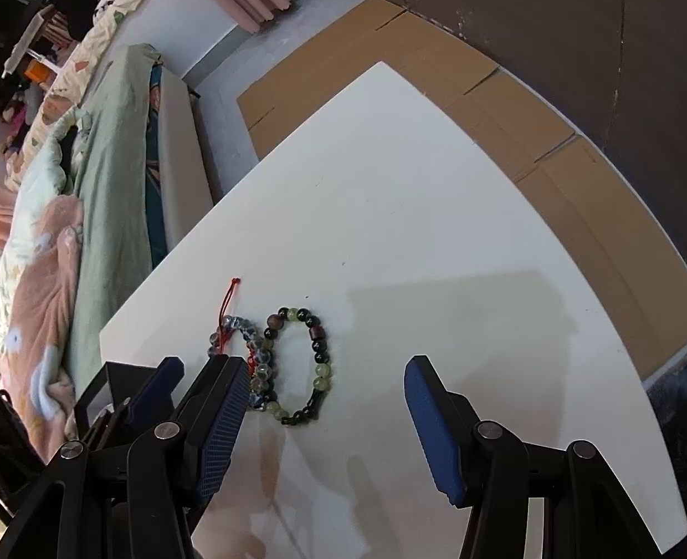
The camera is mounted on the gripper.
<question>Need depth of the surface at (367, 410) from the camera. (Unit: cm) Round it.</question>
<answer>Roughly 17 cm from the viewpoint.</answer>
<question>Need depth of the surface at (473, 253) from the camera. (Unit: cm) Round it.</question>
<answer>Roughly 16 cm from the viewpoint.</answer>
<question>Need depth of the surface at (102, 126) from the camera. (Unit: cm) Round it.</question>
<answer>Roughly 68 cm from the viewpoint.</answer>
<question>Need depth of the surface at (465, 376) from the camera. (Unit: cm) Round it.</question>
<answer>Roughly 15 cm from the viewpoint.</answer>
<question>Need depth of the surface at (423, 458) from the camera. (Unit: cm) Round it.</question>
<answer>Roughly 15 cm from the viewpoint.</answer>
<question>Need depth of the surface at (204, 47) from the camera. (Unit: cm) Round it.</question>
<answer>Roughly 123 cm from the viewpoint.</answer>
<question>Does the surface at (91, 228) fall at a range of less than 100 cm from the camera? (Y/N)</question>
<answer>Y</answer>
